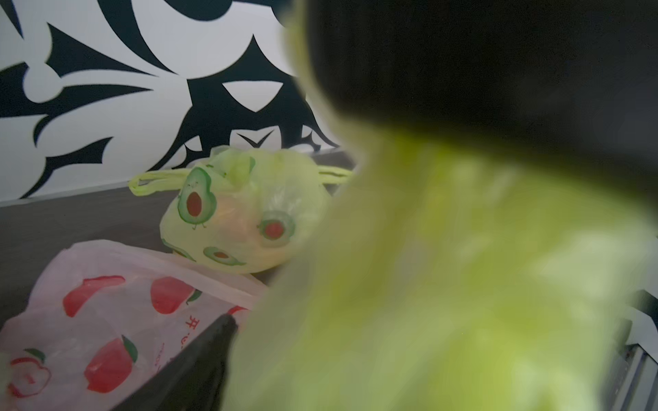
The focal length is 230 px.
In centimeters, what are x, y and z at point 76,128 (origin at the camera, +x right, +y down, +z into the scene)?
(-41.1, -10.3, 36.5)

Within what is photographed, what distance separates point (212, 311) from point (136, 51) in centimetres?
37.0

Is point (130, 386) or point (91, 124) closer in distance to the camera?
point (130, 386)

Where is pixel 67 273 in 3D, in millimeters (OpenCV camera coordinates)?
(-317, 84, 272)

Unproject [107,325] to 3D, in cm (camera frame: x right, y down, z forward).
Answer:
(-26.7, 13.9, 26.9)

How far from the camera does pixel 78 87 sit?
1.099 ft

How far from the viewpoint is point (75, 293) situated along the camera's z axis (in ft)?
0.878

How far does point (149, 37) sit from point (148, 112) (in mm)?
114

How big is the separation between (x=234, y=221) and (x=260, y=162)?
0.080 meters

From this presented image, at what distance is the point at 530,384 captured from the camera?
8.4cm

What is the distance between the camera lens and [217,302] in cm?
31.1

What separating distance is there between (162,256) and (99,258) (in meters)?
0.070

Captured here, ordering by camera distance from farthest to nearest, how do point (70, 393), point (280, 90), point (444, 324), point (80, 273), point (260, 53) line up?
point (280, 90) → point (260, 53) → point (80, 273) → point (70, 393) → point (444, 324)

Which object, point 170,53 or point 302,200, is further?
point 170,53

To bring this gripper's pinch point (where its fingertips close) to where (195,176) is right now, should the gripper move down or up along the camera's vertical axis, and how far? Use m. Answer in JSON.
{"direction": "up", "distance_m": 0.074}

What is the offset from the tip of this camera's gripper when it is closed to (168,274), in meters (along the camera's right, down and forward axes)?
(-0.218, 0.043, 0.205)

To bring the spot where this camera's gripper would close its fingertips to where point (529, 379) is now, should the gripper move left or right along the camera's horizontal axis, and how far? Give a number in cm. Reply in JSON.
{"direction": "right", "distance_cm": 7.2}

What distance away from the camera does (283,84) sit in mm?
484

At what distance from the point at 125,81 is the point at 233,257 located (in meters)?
0.320

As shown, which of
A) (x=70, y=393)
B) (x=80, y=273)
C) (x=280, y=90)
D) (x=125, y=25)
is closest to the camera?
(x=70, y=393)

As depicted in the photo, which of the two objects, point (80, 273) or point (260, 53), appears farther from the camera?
point (260, 53)

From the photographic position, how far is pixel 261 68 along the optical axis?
44.2 centimetres

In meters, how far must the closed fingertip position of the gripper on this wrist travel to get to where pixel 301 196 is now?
0.212

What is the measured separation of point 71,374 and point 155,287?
96 mm

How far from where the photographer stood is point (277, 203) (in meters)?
0.279

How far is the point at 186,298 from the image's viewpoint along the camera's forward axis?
12.07 inches

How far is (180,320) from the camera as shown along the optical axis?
29.9 cm
